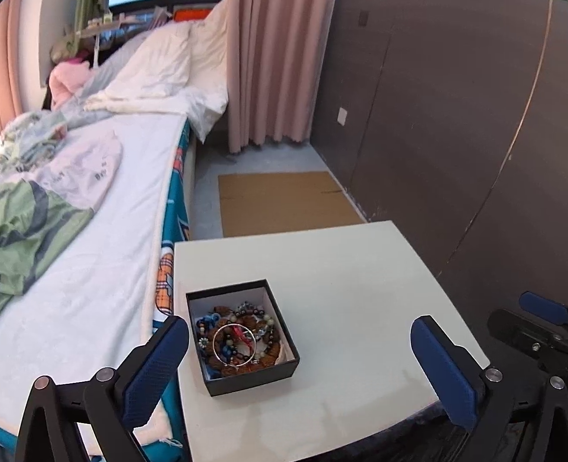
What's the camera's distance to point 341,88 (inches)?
About 55.0 in.
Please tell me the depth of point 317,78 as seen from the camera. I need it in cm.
About 159.3 cm.
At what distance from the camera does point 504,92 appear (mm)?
About 474 mm.
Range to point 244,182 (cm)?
About 146.1 cm.
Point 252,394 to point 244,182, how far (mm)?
About 1291 mm.
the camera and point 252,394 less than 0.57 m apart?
Yes.
